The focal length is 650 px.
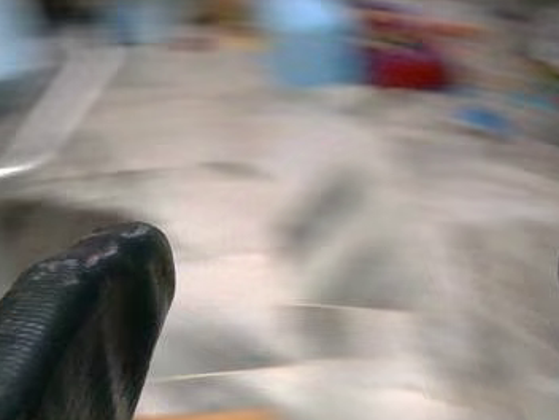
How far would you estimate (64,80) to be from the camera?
1033 mm

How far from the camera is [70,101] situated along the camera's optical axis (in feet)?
3.276

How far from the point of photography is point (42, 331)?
0.067m

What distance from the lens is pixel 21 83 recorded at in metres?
0.989

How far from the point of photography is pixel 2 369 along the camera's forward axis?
62mm

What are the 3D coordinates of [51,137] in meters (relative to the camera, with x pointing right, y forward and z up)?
(-0.324, 0.939, 0.103)

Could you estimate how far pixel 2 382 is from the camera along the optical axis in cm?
6.1

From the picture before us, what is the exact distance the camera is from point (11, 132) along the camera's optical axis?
93.5 centimetres

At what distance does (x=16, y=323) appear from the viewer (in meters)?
0.068

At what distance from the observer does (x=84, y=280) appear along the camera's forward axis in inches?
3.00

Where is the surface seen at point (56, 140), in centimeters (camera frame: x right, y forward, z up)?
(-31.6, 93.5, 9.8)

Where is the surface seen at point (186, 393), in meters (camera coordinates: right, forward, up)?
(-0.152, 1.058, -0.302)
